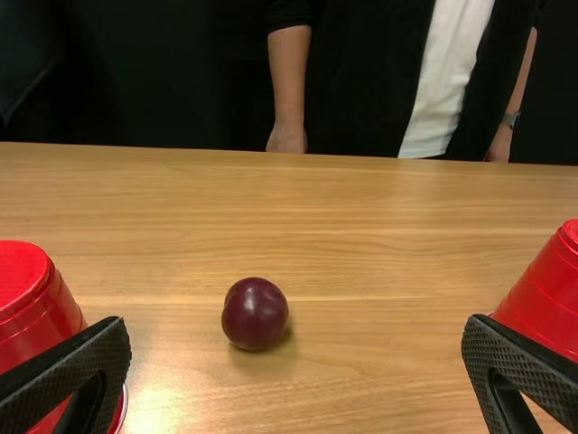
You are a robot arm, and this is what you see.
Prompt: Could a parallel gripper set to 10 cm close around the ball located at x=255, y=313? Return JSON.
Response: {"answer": true}

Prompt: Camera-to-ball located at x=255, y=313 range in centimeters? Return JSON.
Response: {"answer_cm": 25.0}

